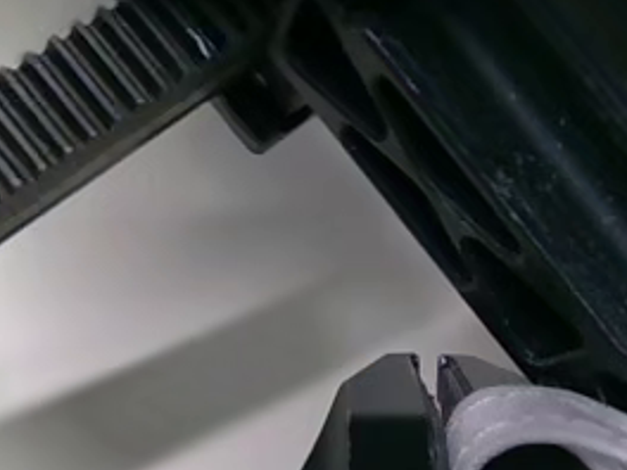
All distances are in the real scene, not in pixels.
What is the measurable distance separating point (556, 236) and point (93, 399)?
0.234 ft

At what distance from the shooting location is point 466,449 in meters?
0.071

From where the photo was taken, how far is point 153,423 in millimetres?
124

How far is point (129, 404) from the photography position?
0.408ft

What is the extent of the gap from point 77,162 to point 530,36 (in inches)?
1.78

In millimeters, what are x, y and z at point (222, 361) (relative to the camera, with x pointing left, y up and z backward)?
(13, -18, -133)

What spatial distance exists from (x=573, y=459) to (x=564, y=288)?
1.4 centimetres

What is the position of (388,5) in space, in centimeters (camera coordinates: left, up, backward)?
(-0.6, 2.0, -8.3)

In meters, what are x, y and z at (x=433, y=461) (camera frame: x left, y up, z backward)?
(-0.009, -0.017, -0.069)

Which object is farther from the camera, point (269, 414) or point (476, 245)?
point (269, 414)

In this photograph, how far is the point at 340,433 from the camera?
0.072 m

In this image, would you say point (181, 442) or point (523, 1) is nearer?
point (523, 1)

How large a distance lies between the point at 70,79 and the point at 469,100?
0.132 ft

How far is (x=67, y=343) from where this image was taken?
0.125 meters

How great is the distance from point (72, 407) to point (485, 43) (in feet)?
0.238

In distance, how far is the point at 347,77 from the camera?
0.095 meters

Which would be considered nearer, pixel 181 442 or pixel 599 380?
pixel 599 380

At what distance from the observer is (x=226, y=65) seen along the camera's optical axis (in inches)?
3.88

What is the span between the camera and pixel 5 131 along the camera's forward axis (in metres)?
0.093

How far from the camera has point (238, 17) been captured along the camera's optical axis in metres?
0.099
